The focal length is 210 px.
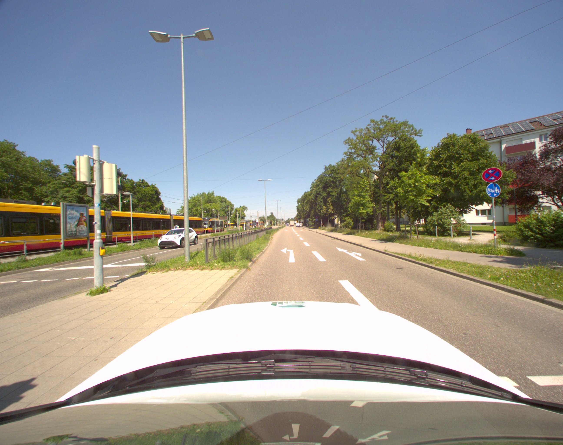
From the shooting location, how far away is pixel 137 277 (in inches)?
250

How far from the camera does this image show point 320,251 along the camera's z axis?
1161 cm

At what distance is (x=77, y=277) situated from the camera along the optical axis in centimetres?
718

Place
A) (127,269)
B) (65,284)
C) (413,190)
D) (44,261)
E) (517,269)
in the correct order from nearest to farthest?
(517,269) < (65,284) < (127,269) < (44,261) < (413,190)

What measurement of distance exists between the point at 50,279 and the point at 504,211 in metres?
51.3

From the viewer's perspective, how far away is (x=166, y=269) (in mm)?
7153

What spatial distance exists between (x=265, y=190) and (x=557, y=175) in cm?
3127

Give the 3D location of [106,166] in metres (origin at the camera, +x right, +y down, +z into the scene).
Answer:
(-4.32, -1.31, 5.10)

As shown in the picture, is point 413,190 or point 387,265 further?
point 413,190

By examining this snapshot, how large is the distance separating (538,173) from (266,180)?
29850 mm

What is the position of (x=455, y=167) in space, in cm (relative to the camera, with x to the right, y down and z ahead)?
(1588, -492, 1966)

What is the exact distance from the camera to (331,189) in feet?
166

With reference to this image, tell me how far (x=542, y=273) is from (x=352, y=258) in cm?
529

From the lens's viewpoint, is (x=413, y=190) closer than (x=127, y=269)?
No

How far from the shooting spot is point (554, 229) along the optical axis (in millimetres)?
9562

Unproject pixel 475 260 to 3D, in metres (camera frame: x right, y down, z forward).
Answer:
(6.66, 1.35, 7.38)

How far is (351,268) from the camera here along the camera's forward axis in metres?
7.01

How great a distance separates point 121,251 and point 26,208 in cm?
706

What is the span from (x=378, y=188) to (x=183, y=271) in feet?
103

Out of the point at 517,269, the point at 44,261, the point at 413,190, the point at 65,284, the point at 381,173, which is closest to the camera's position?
the point at 517,269

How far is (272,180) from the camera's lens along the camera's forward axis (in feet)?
113

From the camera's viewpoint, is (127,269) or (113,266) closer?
(127,269)

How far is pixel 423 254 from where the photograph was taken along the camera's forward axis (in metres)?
8.10
